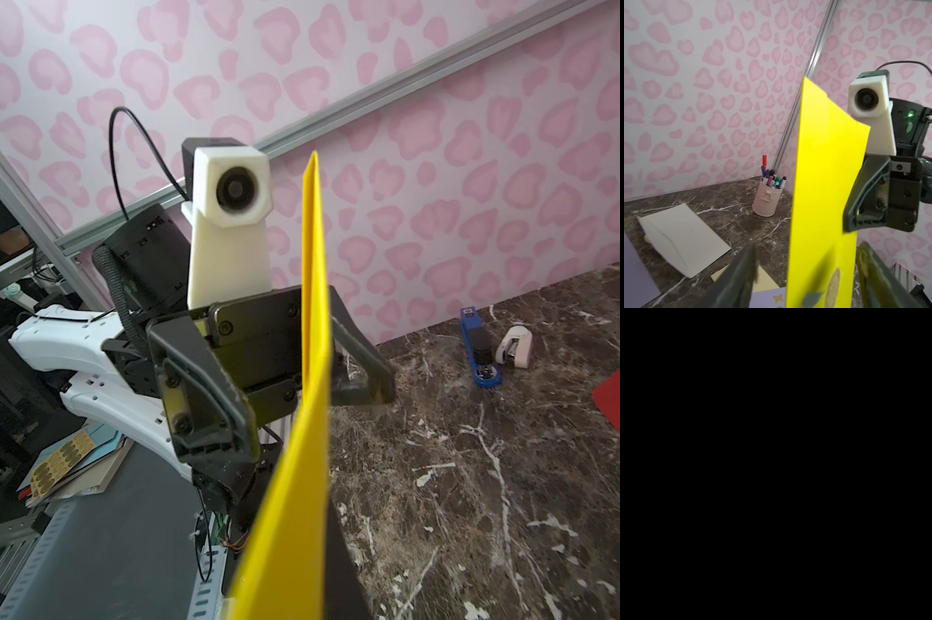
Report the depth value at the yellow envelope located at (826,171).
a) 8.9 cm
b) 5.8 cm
a
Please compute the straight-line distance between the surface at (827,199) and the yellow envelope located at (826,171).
1.7 cm
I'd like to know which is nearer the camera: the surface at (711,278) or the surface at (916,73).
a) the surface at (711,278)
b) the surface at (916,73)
a
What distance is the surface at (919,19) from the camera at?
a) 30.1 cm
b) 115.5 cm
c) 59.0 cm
c
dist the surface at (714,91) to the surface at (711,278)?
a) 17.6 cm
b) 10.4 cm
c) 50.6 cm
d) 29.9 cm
c
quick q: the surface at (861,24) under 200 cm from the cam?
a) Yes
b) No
a
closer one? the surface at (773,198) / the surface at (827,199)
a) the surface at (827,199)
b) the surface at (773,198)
a
